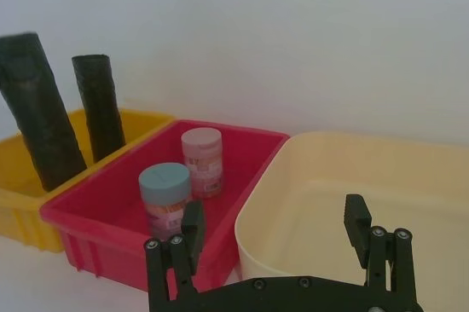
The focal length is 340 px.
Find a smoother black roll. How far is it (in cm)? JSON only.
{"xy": [100, 107], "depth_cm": 43.8}
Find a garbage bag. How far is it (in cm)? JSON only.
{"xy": [37, 118], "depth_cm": 34.0}
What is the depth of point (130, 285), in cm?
30.3
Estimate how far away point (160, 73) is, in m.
0.55
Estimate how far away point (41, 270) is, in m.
0.32
